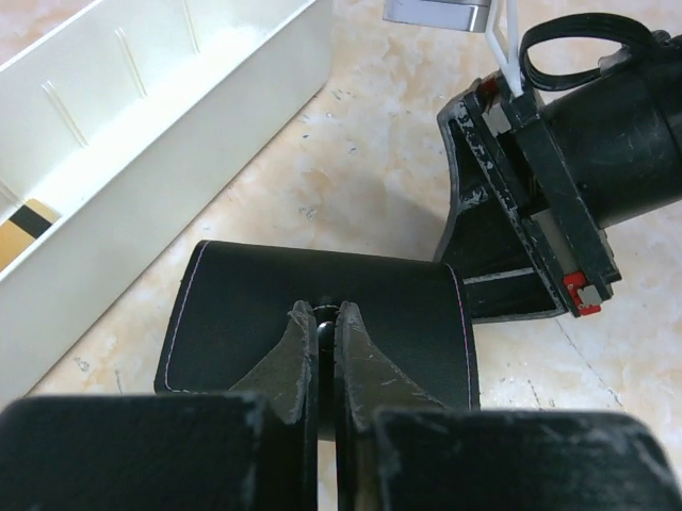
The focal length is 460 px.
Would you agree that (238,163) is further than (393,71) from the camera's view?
No

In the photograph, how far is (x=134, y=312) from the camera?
256 mm

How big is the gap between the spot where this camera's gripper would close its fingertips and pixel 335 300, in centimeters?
1.6

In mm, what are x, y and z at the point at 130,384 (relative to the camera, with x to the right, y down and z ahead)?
(-111, 68, 239)

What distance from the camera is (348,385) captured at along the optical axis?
0.280ft

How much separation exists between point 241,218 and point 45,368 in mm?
133

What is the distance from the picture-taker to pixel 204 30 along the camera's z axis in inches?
13.17

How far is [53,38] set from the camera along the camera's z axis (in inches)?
9.53

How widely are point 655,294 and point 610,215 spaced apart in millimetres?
134

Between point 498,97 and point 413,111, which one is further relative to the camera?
point 413,111

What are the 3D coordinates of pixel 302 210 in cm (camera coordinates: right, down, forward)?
(-2.5, -2.9, 29.1)

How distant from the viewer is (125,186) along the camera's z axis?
0.694ft

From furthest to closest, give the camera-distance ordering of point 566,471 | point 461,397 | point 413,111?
1. point 413,111
2. point 461,397
3. point 566,471

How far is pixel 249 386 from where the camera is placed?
0.273 ft

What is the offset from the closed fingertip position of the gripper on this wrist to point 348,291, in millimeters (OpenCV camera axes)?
(7, -6, 18)

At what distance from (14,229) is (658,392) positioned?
378mm

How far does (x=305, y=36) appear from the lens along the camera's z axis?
0.276 m

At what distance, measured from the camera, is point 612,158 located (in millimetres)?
166

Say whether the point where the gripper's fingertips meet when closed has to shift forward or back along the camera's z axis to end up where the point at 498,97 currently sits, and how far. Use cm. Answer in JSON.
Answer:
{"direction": "forward", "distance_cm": 2.1}

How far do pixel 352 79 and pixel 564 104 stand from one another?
199 mm

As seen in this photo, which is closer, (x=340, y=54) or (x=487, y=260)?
(x=487, y=260)

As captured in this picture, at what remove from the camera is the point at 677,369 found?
25.6 centimetres

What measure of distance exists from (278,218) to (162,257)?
0.241 feet

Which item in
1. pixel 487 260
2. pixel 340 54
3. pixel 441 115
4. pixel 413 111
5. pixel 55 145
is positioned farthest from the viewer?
pixel 340 54

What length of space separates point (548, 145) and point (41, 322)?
22.8cm

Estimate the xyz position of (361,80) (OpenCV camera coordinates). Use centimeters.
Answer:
(1.5, -13.1, 34.5)

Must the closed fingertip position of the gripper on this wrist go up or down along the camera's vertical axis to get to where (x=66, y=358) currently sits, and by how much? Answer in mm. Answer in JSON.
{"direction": "down", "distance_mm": 36}
